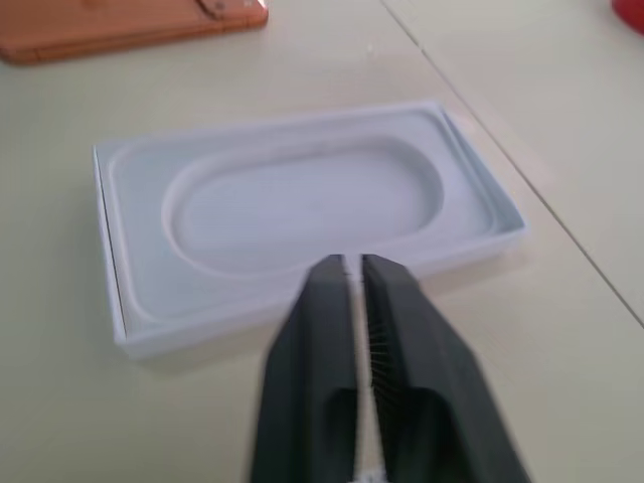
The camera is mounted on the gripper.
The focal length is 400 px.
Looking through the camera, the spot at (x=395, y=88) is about 28 centimetres away.
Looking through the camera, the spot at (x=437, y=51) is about 32 centimetres away.
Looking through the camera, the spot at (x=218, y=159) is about 20 centimetres away.
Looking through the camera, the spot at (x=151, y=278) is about 16 centimetres away.
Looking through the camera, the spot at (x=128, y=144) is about 19 centimetres away.
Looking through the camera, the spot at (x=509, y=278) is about 20 centimetres away.
